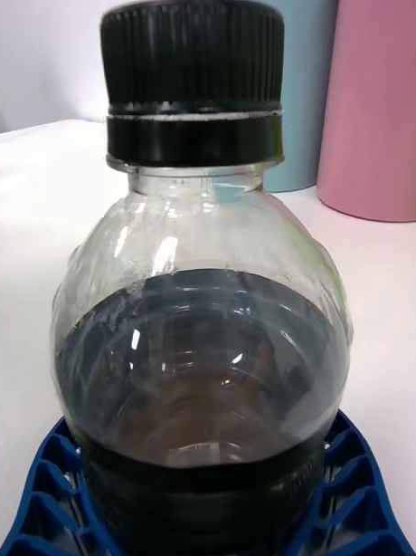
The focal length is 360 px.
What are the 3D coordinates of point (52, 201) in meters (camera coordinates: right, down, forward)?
(-0.222, -0.109, 0.503)

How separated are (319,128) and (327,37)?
98 millimetres

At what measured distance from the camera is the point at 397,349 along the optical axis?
9.70 inches

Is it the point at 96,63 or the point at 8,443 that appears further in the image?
the point at 96,63

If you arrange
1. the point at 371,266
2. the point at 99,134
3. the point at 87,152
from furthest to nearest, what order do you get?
the point at 99,134 > the point at 87,152 > the point at 371,266

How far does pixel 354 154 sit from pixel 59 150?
2.004ft

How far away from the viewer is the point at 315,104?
43.3cm

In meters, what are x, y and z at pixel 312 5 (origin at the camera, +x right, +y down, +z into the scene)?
(0.110, -0.285, 0.371)

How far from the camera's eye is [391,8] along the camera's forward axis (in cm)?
30.5

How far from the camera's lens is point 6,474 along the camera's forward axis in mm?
184

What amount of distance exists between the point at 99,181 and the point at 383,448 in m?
0.523

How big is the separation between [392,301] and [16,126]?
143.5 cm

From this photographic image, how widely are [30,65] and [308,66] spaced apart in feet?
3.232

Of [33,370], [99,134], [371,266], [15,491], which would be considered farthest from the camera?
[99,134]

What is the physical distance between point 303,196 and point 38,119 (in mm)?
1059

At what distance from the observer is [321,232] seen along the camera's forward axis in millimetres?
392

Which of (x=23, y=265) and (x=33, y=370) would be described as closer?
(x=33, y=370)

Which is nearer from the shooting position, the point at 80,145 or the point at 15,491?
the point at 15,491

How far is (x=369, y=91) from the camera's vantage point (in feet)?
1.136

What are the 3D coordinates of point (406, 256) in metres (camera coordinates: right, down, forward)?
(0.191, -0.020, 0.343)

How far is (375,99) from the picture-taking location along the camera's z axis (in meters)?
0.346

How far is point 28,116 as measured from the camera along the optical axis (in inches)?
47.06

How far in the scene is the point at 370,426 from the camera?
0.653ft
